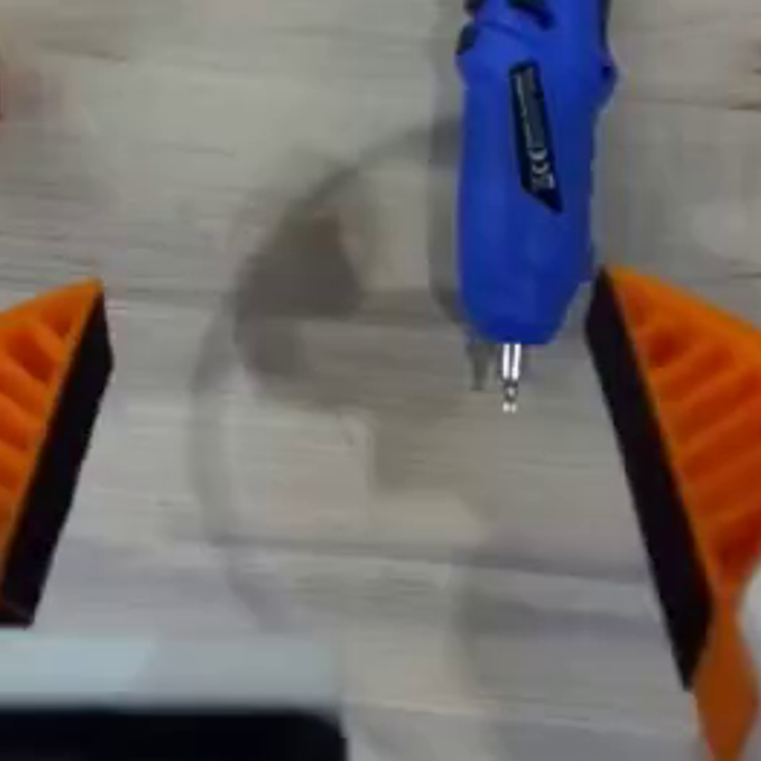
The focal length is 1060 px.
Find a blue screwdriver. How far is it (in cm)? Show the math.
Pixel: (533, 62)
Edges: (464, 79), (614, 79)
Apparent span = 614 - 464 = 150 px
Physical span ≈ 5.2 cm
Depth = focal length × physical span / apparent span = 1060 × 5.2 / 150 = 36.7 cm
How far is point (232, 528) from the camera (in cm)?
40.8
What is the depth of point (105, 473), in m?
0.409
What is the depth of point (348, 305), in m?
0.403
